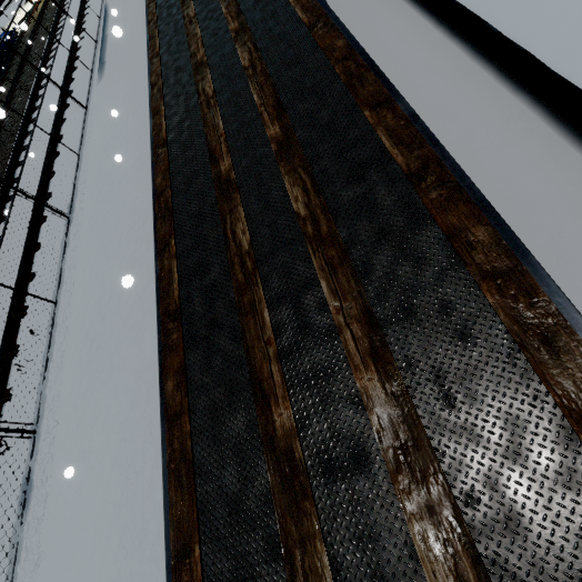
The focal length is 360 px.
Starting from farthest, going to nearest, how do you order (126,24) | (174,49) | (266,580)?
1. (126,24)
2. (174,49)
3. (266,580)

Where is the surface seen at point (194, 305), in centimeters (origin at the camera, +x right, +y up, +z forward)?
(-66, -10, 241)

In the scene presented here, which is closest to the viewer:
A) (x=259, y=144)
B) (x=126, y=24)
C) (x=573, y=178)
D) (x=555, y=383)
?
(x=555, y=383)

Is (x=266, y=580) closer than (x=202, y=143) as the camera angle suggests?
Yes

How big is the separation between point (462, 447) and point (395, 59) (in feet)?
16.0

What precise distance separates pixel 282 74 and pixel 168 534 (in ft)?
10.9

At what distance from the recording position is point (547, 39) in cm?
310

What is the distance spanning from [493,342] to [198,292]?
1765 mm

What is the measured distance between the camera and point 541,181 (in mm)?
3152

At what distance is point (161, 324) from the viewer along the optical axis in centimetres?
248

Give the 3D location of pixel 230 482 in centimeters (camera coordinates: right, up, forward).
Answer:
(-31, -96, 181)

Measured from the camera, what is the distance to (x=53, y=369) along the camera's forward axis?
205 inches

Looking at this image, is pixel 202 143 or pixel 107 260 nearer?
pixel 202 143

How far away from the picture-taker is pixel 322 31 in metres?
2.85

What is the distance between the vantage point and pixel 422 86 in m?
4.20

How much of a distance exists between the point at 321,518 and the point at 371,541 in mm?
217

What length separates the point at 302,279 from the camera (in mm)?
2052

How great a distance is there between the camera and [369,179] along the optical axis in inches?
81.9

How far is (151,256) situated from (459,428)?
517 cm

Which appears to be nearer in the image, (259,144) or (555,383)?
(555,383)

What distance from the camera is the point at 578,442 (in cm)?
125

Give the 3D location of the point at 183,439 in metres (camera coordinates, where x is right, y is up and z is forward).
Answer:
(-0.61, -0.84, 2.03)

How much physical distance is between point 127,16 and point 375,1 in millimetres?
10928
